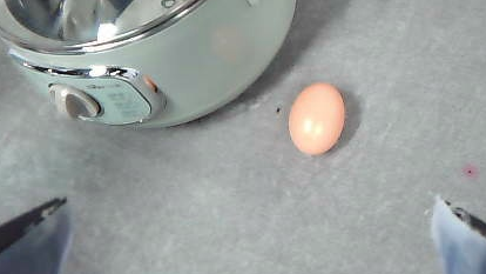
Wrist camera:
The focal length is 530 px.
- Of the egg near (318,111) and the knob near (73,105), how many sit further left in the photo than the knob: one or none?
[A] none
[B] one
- A
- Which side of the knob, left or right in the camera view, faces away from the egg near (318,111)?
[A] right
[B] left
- B
